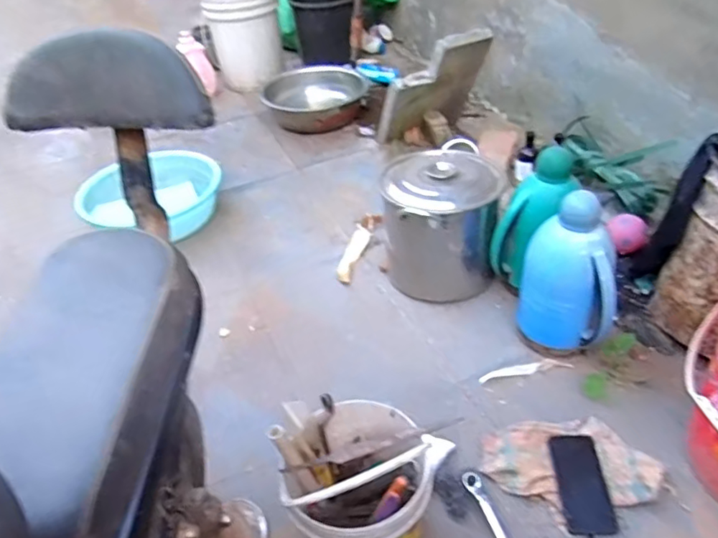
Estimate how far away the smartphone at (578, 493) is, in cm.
89.5
